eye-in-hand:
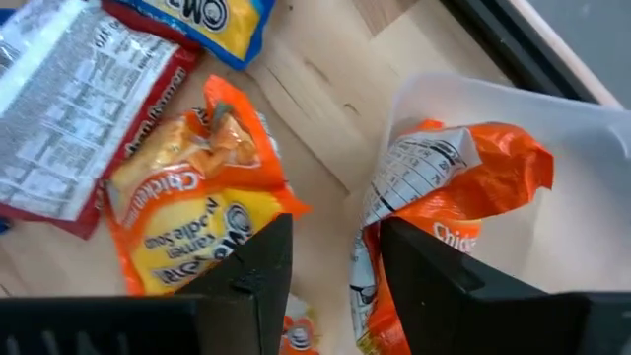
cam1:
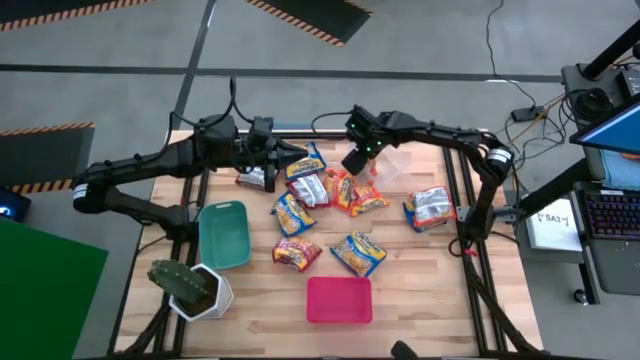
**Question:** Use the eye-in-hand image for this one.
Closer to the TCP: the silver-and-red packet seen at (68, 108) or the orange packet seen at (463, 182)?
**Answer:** Given the silver-and-red packet seen at (68, 108) and the orange packet seen at (463, 182), the closer one to the gripper is the orange packet.

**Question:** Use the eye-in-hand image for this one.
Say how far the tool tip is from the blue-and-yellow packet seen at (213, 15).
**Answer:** Distance from the claw tips to the blue-and-yellow packet seen at (213, 15) is estimated at 0.161 metres.

